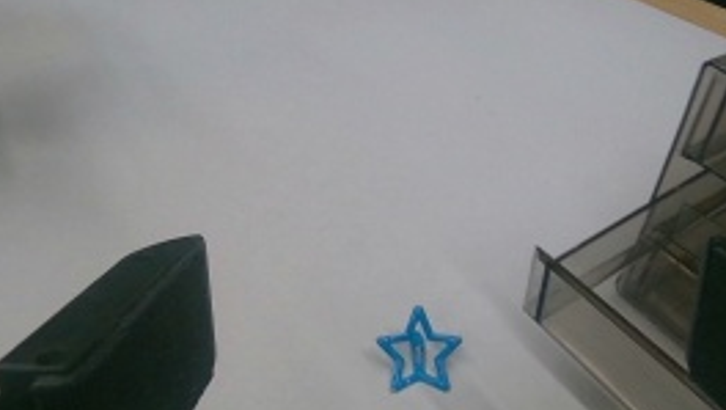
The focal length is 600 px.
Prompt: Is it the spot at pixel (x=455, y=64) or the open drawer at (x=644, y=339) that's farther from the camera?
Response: The spot at pixel (x=455, y=64).

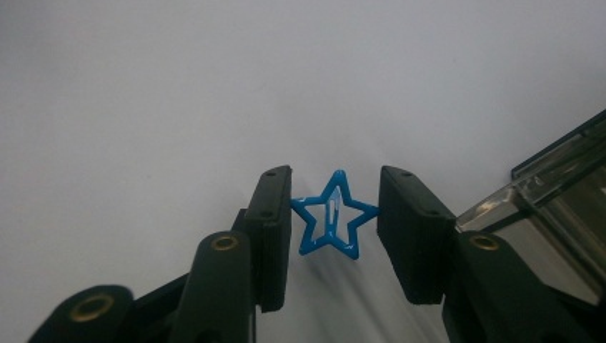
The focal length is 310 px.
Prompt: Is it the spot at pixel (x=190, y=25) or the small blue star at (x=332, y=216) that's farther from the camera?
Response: The spot at pixel (x=190, y=25).

